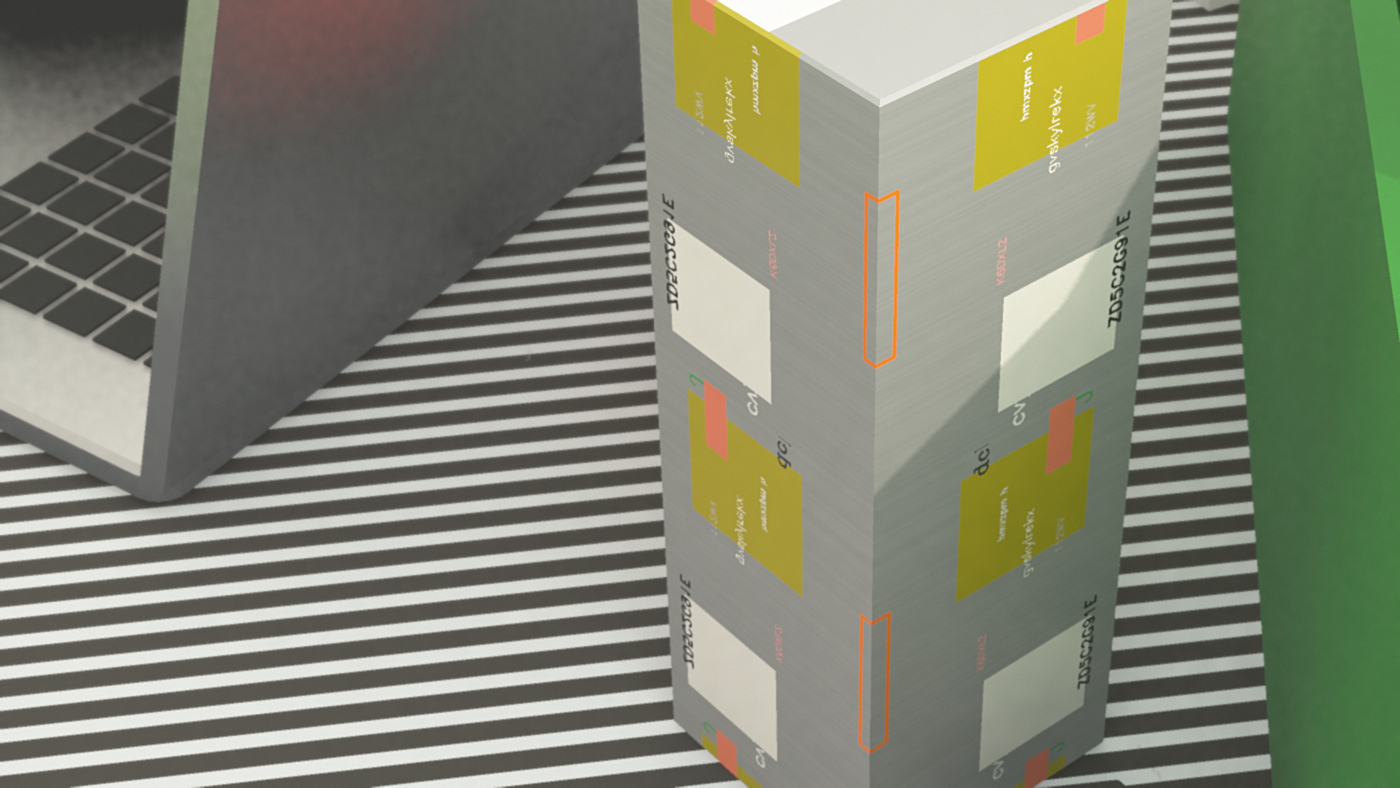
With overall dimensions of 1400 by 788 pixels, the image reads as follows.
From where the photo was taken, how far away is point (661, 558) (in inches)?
25.60

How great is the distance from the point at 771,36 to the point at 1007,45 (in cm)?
4.1

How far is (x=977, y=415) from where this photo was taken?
50.1 centimetres

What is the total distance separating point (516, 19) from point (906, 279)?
234mm

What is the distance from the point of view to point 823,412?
495 mm

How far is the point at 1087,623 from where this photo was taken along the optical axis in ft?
1.856

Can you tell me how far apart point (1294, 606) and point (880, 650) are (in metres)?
0.100

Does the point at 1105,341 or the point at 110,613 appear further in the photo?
the point at 110,613

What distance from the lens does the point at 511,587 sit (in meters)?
0.644

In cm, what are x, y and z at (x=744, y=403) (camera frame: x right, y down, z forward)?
(0.9, 0.2, 51.8)

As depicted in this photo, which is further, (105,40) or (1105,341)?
(105,40)

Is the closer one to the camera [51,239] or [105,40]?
[51,239]

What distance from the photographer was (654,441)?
27.01 inches

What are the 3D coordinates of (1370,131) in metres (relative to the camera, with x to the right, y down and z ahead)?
(0.123, -0.048, 0.482)

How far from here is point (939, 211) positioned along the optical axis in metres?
0.463

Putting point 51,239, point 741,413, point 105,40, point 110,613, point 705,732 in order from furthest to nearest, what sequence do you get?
point 105,40, point 51,239, point 110,613, point 705,732, point 741,413

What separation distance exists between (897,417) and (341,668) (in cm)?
19.3

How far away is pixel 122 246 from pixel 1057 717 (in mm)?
313

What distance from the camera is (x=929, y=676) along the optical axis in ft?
1.758

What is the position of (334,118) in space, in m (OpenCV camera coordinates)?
(-0.086, -0.065, 0.618)

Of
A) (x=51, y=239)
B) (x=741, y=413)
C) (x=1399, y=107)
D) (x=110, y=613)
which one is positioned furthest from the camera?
(x=51, y=239)

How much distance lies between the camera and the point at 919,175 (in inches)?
17.91

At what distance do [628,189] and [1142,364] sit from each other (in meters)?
0.166
